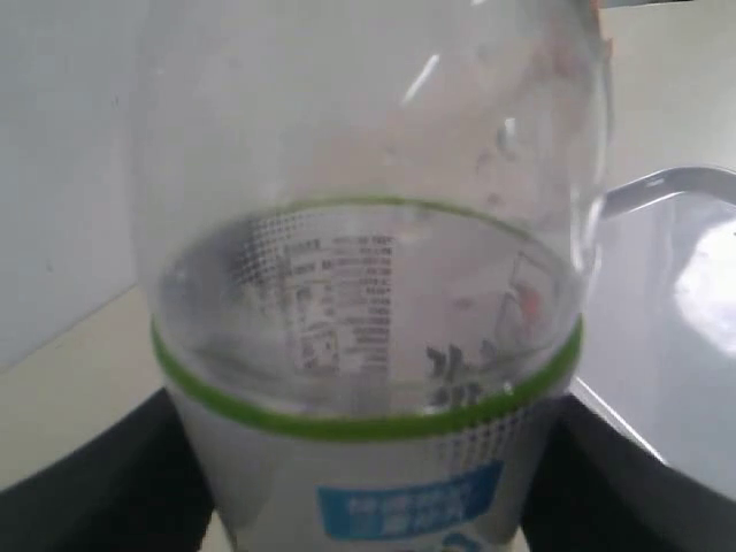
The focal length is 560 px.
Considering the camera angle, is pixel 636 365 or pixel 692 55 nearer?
pixel 636 365

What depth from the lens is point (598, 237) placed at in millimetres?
335

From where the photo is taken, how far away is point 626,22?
760 mm

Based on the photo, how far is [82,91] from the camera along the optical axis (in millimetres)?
347

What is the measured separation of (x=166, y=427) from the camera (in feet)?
0.285

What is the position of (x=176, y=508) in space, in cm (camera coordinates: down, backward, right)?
(4.1, -9.0, -3.0)

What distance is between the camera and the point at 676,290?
0.921ft

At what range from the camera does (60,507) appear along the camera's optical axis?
0.218ft

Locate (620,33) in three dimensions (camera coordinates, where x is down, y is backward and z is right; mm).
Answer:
(-271, -716, 319)

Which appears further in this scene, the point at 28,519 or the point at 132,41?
the point at 132,41

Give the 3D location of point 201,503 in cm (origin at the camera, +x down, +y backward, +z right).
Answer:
(4.5, -10.1, -2.9)

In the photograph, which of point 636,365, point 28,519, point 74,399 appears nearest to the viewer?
point 28,519

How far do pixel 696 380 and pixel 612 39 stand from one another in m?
0.587

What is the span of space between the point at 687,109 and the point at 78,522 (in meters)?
0.520

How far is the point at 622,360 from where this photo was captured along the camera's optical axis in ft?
0.818

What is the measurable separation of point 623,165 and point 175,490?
39.6 centimetres

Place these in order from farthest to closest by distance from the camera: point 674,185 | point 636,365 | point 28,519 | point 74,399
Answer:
1. point 674,185
2. point 74,399
3. point 636,365
4. point 28,519

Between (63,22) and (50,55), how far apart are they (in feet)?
0.070

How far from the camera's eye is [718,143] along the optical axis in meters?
0.406

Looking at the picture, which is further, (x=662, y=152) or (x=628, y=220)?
(x=662, y=152)

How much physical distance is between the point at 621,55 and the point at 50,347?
62.1 cm

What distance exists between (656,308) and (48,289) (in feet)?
1.138

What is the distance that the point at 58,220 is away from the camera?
1.156 feet
